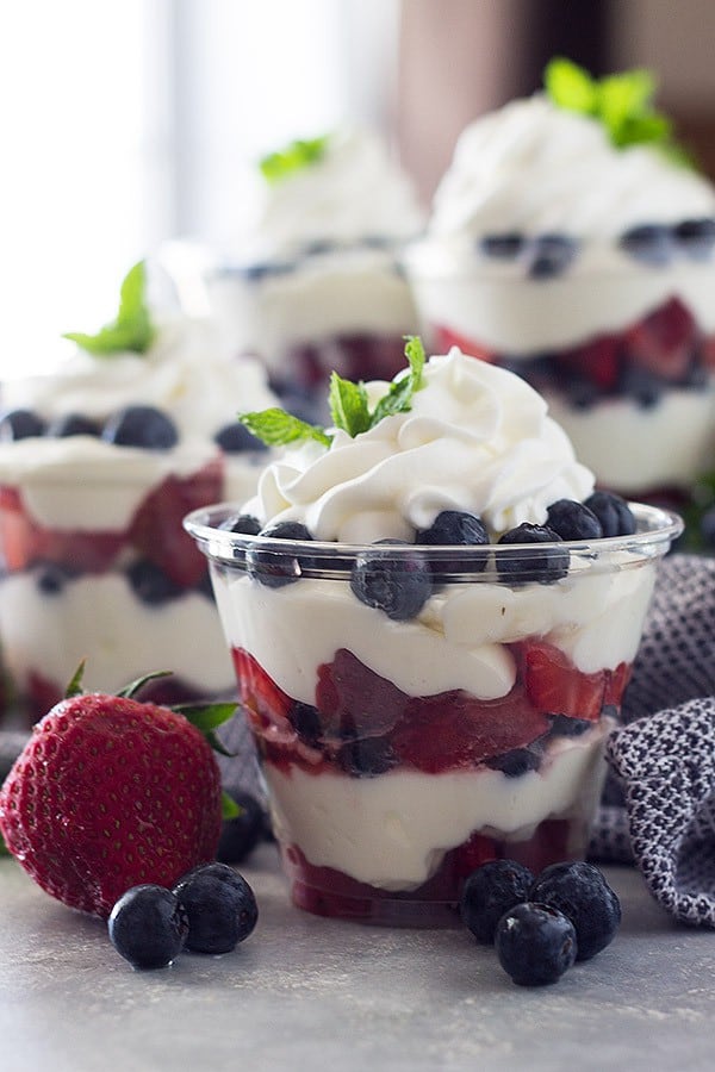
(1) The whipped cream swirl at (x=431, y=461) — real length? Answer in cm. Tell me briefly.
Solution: 6.1cm, roughly.
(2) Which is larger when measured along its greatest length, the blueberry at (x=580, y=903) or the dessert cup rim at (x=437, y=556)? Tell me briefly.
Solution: The dessert cup rim is bigger.
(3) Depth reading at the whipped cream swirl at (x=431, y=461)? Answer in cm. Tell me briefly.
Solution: Looks like 41.7cm.
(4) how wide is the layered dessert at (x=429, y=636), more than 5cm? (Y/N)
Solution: Y
